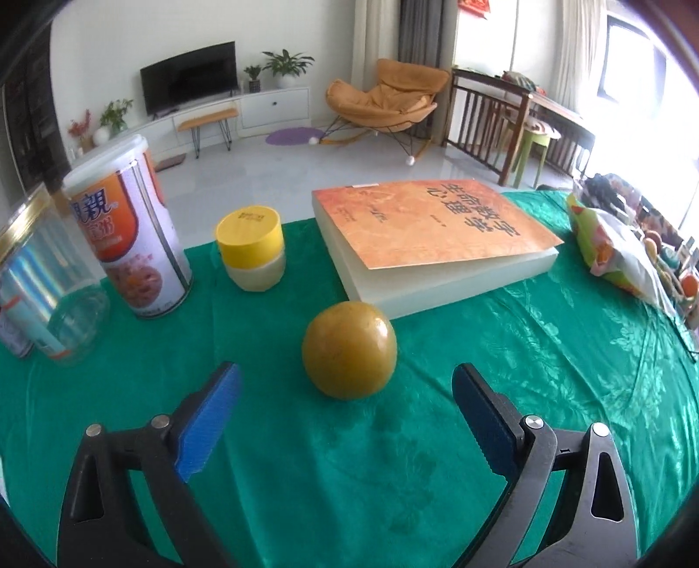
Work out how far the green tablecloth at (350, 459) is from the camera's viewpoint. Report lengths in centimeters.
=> It's about 11.6 cm away.
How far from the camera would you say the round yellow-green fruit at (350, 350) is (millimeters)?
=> It's roughly 112 mm from the lens.
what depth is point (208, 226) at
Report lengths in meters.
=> Depth: 1.143 m.
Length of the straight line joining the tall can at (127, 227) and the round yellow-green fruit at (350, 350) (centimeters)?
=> Roughly 14.4 cm.
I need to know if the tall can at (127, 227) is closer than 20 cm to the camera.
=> Yep.
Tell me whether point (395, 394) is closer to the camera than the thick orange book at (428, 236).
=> Yep.
